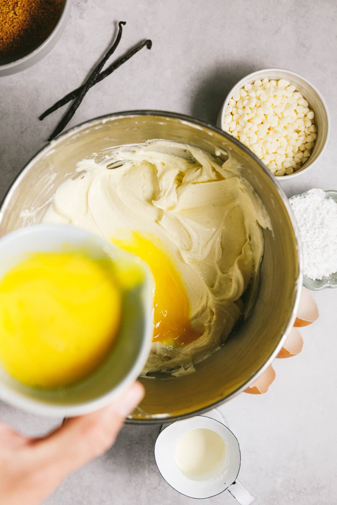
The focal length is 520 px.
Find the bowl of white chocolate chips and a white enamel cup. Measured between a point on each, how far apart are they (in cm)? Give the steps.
Bowl of white chocolate chips: at (277, 119), depth ≈ 54.3 cm
White enamel cup: at (210, 479), depth ≈ 55.4 cm
Offset across the image ≈ 38.9 cm
Depth offset = 55.4 - 54.3 = 1.1 cm
Straight-line distance = sqrt(offset across the image^2 + depth offset^2) = sqrt(38.9^2 + 1.1^2) = 38.9 cm
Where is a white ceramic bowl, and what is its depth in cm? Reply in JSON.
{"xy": [307, 95], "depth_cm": 55.0}
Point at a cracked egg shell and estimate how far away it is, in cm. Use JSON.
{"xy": [306, 309], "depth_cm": 54.6}
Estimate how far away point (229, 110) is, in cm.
54.2
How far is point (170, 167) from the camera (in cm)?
50.1
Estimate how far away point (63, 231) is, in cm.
37.2
